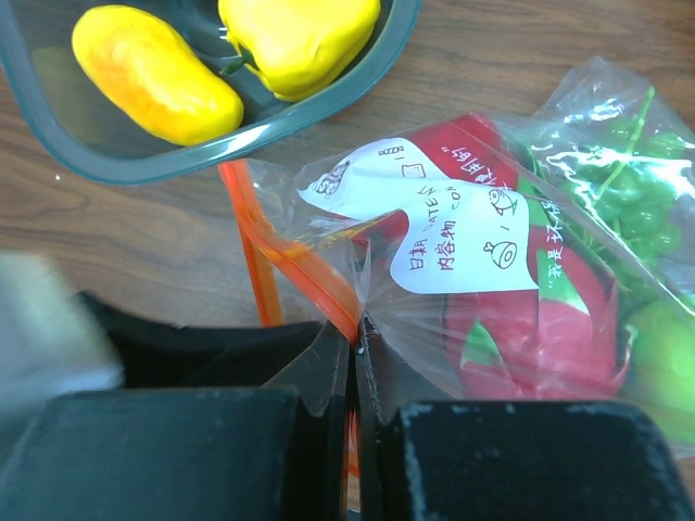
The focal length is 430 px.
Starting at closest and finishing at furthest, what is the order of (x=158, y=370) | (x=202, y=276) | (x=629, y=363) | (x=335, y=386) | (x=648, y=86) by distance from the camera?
(x=335, y=386), (x=158, y=370), (x=629, y=363), (x=648, y=86), (x=202, y=276)

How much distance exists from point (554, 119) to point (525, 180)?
0.06 metres

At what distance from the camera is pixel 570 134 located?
261 mm

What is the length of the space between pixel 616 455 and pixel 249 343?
6.30 inches

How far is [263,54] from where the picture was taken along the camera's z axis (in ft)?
0.79

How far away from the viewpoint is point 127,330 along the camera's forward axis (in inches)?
5.33

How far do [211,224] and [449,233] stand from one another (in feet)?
0.64

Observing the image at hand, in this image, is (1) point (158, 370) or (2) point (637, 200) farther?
(2) point (637, 200)

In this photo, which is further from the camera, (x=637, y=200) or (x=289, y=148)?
(x=289, y=148)

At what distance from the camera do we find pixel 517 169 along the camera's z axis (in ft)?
0.82

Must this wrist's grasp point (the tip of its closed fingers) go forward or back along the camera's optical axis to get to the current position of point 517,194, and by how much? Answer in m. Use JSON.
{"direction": "forward", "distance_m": 0.084}

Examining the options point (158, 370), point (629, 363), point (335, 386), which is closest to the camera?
point (335, 386)

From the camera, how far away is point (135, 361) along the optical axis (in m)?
0.14

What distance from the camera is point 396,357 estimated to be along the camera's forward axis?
0.10m

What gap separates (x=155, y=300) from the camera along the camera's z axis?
337 millimetres

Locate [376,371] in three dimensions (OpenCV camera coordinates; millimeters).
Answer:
(4, 22, 89)

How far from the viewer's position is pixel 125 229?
1.103ft

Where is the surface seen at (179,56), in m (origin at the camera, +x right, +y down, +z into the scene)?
(-0.110, -0.132, 0.264)

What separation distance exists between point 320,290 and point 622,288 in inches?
8.12

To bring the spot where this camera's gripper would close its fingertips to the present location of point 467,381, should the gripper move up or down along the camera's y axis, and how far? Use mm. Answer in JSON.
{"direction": "down", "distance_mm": 40}

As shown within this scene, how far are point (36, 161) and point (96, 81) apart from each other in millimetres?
124

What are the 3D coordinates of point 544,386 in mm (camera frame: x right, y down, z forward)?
(99, 63, 224)

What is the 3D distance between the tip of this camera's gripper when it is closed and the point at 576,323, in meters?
0.15

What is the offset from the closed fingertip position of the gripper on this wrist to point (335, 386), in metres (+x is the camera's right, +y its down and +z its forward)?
(-0.003, 0.005, -0.068)

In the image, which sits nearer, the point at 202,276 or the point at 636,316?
the point at 636,316

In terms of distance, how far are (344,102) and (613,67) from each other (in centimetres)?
17.9

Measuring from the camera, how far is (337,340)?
0.11 metres
